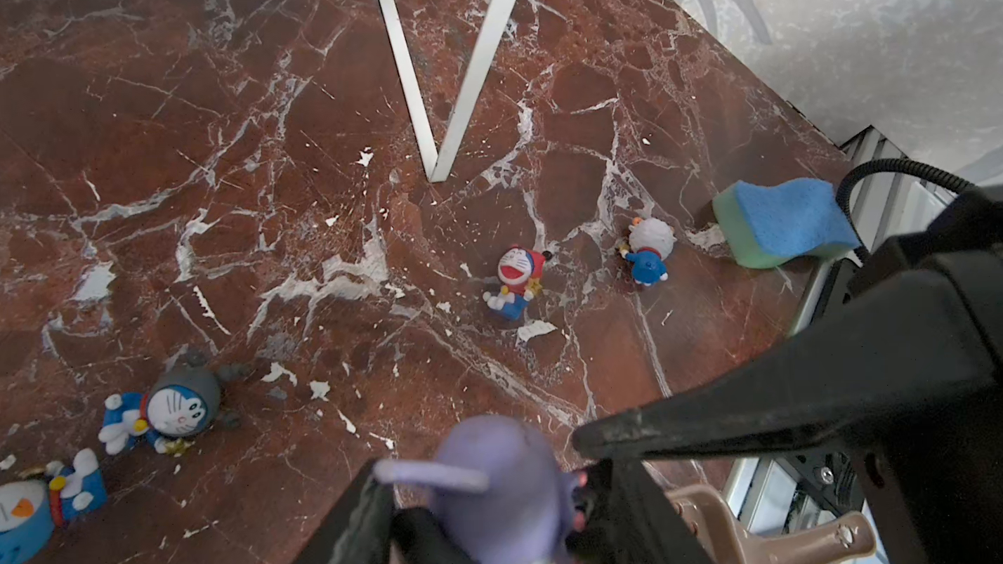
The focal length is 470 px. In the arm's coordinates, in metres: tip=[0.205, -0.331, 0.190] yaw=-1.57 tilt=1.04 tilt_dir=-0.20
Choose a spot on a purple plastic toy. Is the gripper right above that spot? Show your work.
Purple plastic toy: pixel (496, 496)
Going straight down, the gripper lands at: (499, 488)
Error right in the image ≈ 0.000 m
Error up in the image ≈ -0.001 m
Image right, in the arm's axes = (cos(yaw), sin(yaw)) = (cos(-1.57), sin(-1.57)) = (0.001, -1.000)
Image up, in the arm's axes = (-sin(yaw), cos(yaw)) = (1.000, 0.001)
Move = error right × image right + error up × image up = 0.000 × (0.001, -1.000) + (-0.001) × (1.000, 0.001) = (-0.001, 0.000) m
Target = tip + move = (0.205, -0.331) + (-0.001, 0.000) = (0.204, -0.331) m
Length of the move = √((-0.001)² + 0.000²) = 0.001 m
Lined up (within 0.02 m)? 0.001 < 0.02, so yes
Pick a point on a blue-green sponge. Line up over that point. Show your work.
Blue-green sponge: pixel (781, 218)
Going straight down, the gripper lands at: (499, 488)
Error right in the image ≈ 0.289 m
Error up in the image ≈ 0.189 m
Image right, in the arm's axes = (cos(yaw), sin(yaw)) = (cos(-1.57), sin(-1.57)) = (0.001, -1.000)
Image up, in the arm's axes = (-sin(yaw), cos(yaw)) = (1.000, 0.001)
Move = error right × image right + error up × image up = 0.289 × (0.001, -1.000) + 0.189 × (1.000, 0.001) = (0.189, -0.289) m
Target = tip + move = (0.205, -0.331) + (0.189, -0.289) = (0.394, -0.620) m
Length of the move = √(0.189² + (-0.289)²) = 0.345 m
Already lined up (within 0.02 m)? 0.345 ≥ 0.02, so no
